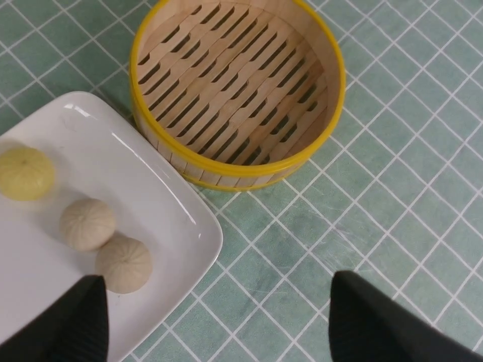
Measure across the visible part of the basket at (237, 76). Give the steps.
Real size ≈ 21.6 cm
Edges: (132, 95), (343, 95)
Size in the image = 343 - 132 = 211 px
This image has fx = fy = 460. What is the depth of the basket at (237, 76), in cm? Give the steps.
Distance from the camera = focal length * real size / size in the image = 460 * 21.6 / 211 = 47.1 cm
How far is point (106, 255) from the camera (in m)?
0.42
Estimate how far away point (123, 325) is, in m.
0.44
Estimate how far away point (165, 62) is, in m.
0.50
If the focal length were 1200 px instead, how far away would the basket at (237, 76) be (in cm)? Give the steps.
Distance from the camera = focal length * real size / size in the image = 1200 * 21.6 / 211 = 122.8 cm
